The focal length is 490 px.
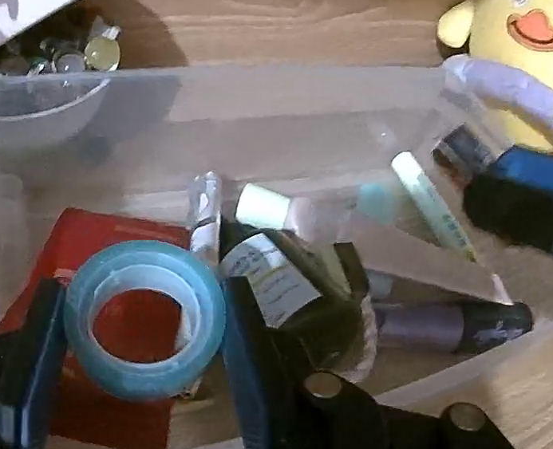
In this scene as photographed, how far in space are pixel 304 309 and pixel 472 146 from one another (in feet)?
0.260

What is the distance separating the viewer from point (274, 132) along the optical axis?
0.829 feet

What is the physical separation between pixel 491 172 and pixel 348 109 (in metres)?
0.124

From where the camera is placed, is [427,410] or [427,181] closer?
[427,410]

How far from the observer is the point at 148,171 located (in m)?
0.243

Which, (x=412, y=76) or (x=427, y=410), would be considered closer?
(x=427, y=410)

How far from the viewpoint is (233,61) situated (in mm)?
343

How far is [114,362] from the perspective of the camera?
0.343ft

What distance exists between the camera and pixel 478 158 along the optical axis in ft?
0.510

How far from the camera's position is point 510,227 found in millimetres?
144

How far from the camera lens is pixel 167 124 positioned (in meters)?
0.223

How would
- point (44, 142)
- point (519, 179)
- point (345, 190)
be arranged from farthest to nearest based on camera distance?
point (345, 190), point (44, 142), point (519, 179)

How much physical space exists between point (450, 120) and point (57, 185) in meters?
0.222

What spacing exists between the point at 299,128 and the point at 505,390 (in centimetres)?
17.9

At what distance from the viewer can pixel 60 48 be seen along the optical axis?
217 mm

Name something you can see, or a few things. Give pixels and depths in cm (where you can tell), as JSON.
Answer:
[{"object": "bowl", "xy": [41, 101], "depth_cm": 18.7}, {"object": "clear plastic bin", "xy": [194, 100]}, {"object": "red packet", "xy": [120, 231]}]

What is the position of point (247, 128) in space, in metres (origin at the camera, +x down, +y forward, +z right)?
(-0.048, 0.243, -0.014)

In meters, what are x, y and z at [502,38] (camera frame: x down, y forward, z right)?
(-0.128, 0.322, 0.177)
